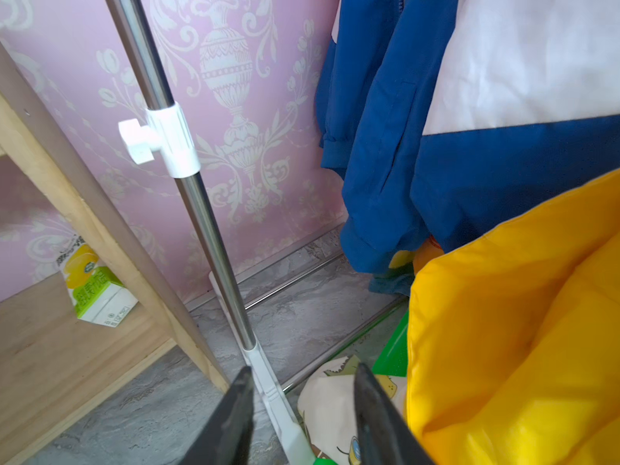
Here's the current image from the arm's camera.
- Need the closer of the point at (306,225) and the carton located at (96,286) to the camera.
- the carton located at (96,286)
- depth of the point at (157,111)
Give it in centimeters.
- 18.5 centimeters
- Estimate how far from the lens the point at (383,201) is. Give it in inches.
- 10.8 inches
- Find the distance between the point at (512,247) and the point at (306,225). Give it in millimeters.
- 558 millimeters
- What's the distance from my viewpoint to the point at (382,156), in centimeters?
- 26.6 centimeters
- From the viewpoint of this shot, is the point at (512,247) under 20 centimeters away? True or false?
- true
